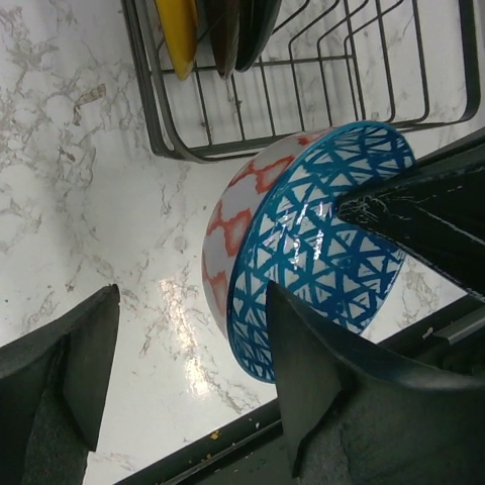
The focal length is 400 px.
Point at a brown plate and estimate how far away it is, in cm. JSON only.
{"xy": [228, 35], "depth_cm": 23.2}
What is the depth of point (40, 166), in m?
0.289
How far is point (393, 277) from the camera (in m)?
0.204
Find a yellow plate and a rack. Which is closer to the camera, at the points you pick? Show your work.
Yellow plate: pixel (180, 19), depth ~ 20.8 cm
Rack: pixel (342, 61), depth ~ 38.6 cm
Compare the depths: 20.8 < 38.6
Answer: yellow plate
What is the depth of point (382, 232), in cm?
19.3
